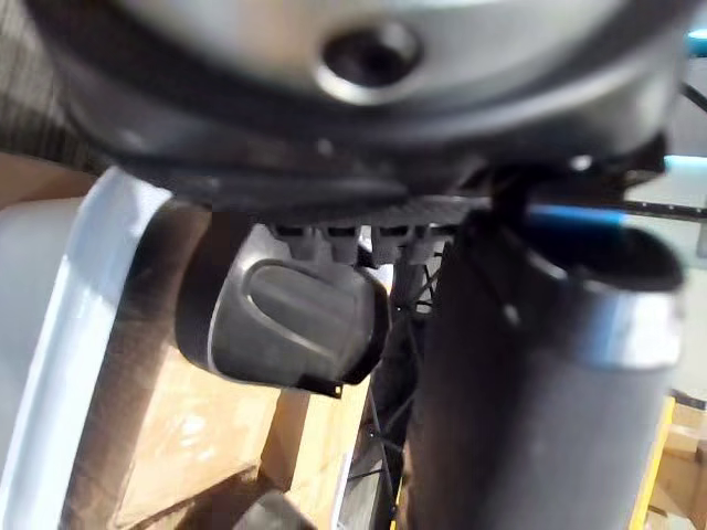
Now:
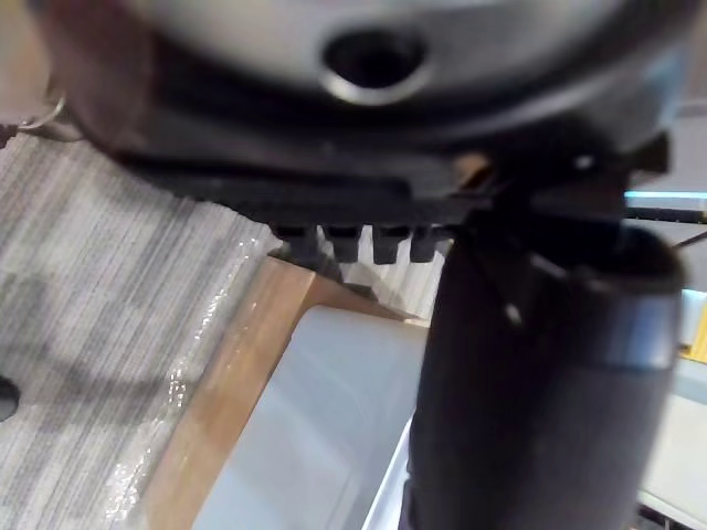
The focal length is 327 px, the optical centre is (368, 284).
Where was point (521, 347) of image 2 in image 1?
on the gripper
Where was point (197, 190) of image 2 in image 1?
on the gripper
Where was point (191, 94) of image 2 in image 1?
on the gripper
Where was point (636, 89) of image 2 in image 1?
on the gripper
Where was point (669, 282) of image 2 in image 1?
on the gripper
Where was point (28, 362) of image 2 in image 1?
out of view
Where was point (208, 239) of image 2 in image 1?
out of view
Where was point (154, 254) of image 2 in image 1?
out of view
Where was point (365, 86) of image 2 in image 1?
moved
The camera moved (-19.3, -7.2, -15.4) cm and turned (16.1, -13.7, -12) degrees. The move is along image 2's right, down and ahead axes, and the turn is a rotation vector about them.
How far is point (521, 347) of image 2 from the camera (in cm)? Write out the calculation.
Same point in image 1: it moves with the camera, so can't triangulate
Estimated depth ≈ 4.7 cm
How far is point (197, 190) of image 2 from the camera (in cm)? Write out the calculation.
Same point in image 1: it moves with the camera, so can't triangulate
Estimated depth ≈ 6.0 cm
